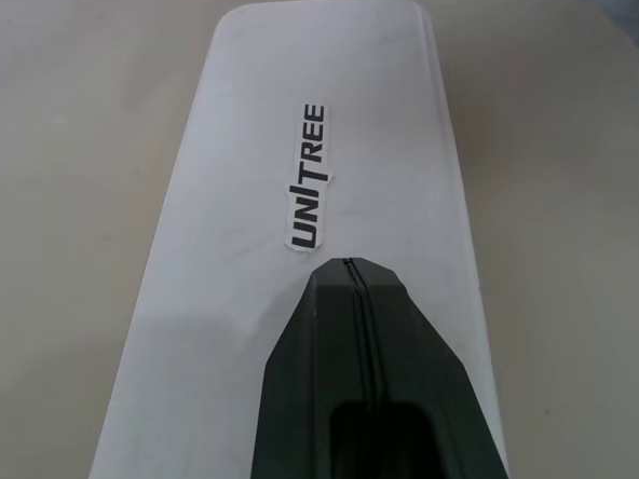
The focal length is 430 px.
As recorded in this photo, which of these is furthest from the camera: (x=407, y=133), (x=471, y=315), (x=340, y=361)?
(x=407, y=133)

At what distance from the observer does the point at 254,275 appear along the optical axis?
10.3 cm

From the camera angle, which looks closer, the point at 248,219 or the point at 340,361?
the point at 340,361

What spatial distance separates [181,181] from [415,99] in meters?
0.07

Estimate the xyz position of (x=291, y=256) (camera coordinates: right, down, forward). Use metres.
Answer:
(-0.007, 0.004, 0.105)

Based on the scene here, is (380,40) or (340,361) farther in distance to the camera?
(380,40)

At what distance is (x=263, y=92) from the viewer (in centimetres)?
13.4

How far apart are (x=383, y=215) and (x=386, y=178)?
0.47 inches

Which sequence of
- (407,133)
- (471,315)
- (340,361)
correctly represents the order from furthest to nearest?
(407,133), (471,315), (340,361)

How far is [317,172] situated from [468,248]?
4.4cm

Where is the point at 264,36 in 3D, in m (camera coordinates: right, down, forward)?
(-0.019, -0.071, 0.148)

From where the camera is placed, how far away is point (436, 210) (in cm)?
11.0

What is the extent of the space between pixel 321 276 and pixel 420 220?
3.7 cm

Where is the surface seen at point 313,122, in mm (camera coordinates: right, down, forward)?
(-2, -34, 126)

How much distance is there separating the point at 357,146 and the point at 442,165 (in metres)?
0.02

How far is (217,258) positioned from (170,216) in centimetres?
2.0

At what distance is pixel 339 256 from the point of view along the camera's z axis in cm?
10.4

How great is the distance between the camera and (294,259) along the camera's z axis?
0.342 feet

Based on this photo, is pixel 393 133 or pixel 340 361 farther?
pixel 393 133

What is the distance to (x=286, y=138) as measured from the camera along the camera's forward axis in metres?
0.12

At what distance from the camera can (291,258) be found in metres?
0.10

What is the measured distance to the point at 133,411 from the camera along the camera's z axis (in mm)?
89

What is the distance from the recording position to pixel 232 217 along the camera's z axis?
0.365ft
